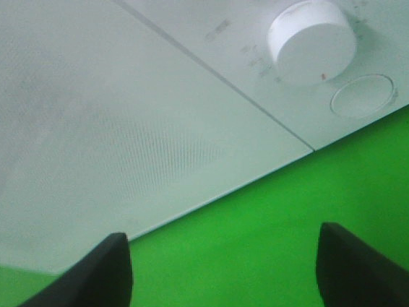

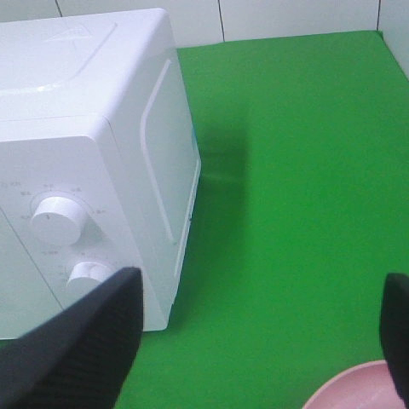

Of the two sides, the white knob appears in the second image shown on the left.
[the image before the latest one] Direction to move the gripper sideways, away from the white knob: left.
